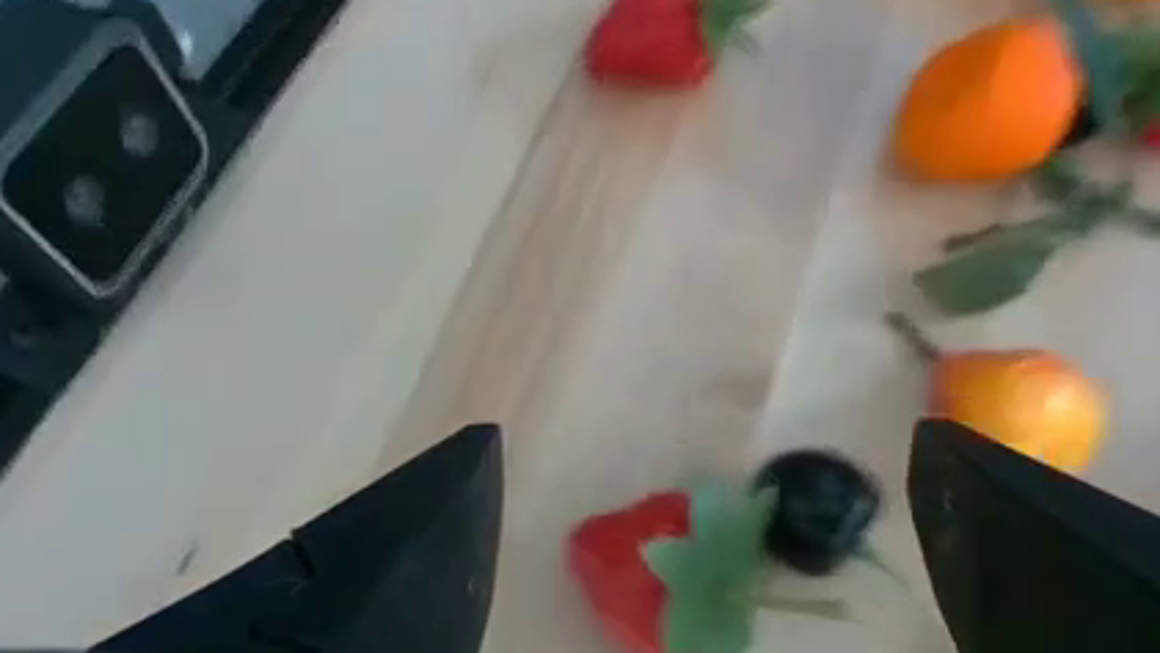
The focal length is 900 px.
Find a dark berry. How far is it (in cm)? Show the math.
Pixel: (827, 491)
Endpoints: (768, 463), (855, 551)
Size in the image = √((855 − 768)² + (551 − 463)²) = 124 px
Physical size ≈ 2.4 cm
Distance = focal length × physical size ÷ size in the image = 900 × 2.4 ÷ 124 = 17.4 cm
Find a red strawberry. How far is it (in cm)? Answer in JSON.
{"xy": [668, 28], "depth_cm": 22.0}
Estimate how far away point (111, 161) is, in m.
0.17
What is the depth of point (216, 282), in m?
0.20
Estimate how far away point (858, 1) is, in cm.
26.3
